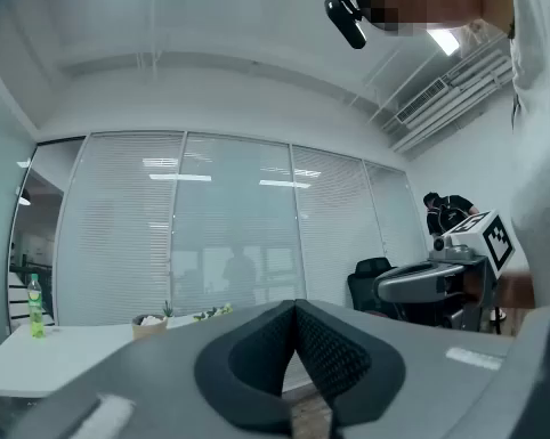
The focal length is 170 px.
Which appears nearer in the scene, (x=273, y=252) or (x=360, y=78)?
(x=273, y=252)

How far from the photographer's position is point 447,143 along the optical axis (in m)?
1.802

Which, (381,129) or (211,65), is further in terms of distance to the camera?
(381,129)

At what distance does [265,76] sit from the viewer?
2029 millimetres

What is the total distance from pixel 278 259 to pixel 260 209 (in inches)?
18.23

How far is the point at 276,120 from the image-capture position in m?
1.858

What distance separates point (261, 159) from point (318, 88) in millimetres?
1719

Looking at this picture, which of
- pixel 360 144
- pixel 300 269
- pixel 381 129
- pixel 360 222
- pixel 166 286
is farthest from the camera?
pixel 381 129

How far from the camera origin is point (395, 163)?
237.4cm

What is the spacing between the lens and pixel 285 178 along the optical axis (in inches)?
65.87

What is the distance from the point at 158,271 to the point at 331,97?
319.6 cm

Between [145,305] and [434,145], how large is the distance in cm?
419.2

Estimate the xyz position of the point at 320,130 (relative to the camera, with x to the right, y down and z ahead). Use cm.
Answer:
(56.5, -116.2, 202.2)

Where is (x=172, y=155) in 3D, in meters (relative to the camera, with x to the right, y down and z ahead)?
(-0.945, -0.575, 1.429)

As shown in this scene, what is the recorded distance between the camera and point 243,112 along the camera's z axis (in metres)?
1.759

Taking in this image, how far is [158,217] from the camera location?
1.261 meters

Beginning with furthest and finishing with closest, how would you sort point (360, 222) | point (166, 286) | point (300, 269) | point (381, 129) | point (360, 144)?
point (381, 129) > point (360, 144) > point (360, 222) > point (300, 269) > point (166, 286)

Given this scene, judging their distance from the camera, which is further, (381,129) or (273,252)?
(381,129)

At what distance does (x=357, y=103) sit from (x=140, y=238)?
3454 millimetres

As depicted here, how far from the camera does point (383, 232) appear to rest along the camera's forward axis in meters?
1.862

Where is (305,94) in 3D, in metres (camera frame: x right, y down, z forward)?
(0.404, -1.858, 2.164)

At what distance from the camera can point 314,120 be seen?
204.8 cm

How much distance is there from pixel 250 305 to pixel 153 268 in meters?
0.783
